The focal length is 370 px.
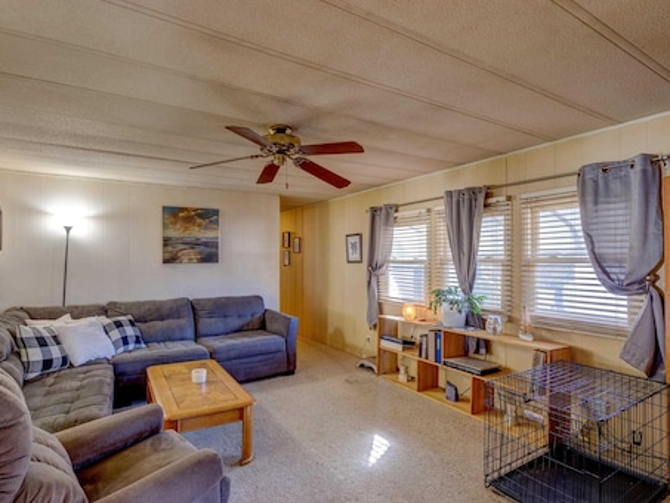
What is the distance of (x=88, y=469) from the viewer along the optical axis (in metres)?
1.62

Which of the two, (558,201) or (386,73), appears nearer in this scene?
(386,73)

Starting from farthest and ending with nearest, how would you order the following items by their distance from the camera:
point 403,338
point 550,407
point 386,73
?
1. point 403,338
2. point 550,407
3. point 386,73

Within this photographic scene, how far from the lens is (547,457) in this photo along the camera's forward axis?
275 centimetres

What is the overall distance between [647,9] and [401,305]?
348cm

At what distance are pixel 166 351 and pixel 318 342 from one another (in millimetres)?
2933

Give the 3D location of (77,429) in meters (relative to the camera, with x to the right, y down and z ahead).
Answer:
(-1.26, 0.87, 1.69)

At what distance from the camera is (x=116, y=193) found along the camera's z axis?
4.42 meters

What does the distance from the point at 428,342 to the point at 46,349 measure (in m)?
3.57

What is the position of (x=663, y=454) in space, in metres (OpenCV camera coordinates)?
(2.11, 1.32, 2.58)

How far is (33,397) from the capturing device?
2472 mm

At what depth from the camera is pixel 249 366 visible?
4130 millimetres

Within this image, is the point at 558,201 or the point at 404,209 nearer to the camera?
the point at 558,201

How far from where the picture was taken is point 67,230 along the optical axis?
13.5ft

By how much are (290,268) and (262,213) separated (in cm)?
187

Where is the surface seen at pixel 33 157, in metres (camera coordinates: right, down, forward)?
(-2.93, -0.91, 3.37)

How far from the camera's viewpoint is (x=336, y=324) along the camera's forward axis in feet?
19.0

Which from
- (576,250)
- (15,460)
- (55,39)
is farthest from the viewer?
(576,250)

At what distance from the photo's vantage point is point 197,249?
4920 millimetres

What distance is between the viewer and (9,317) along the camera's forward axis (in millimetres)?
3310

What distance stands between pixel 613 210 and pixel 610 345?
99 centimetres

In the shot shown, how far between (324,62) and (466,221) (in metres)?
2.39

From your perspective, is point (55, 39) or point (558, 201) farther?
point (558, 201)
